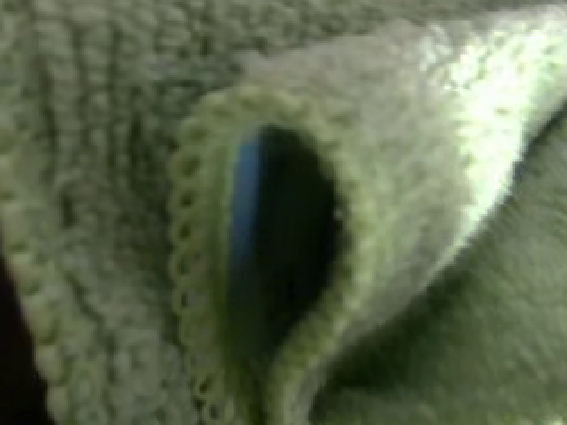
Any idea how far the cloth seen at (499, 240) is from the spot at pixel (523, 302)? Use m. Just about 0.011 meters.
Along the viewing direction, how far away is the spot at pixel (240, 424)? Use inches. 2.7 inches or so.
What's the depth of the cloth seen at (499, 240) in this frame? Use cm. Around 9.1 centimeters.
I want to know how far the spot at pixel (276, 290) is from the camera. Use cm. 7.2 centimeters from the camera.
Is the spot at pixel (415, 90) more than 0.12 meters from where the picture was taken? no
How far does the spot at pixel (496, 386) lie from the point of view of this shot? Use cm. The spot at pixel (496, 386) sits about 7.9 centimeters away.
